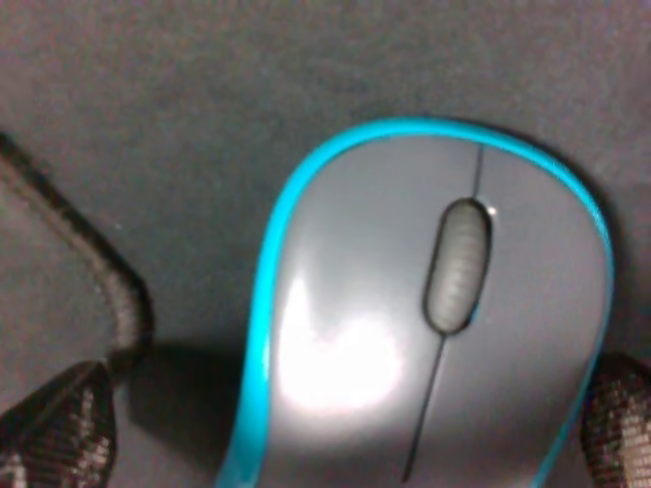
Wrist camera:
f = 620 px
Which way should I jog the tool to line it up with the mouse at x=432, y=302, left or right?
The mouse at x=432, y=302? right.
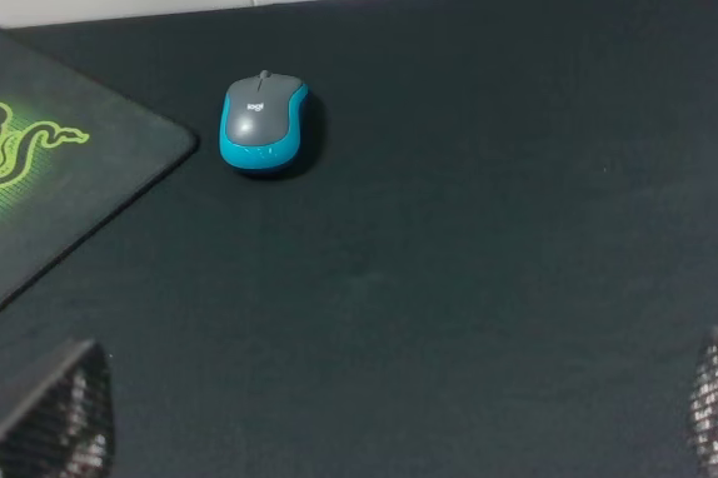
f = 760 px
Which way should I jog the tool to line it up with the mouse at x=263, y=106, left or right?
The mouse at x=263, y=106? left.
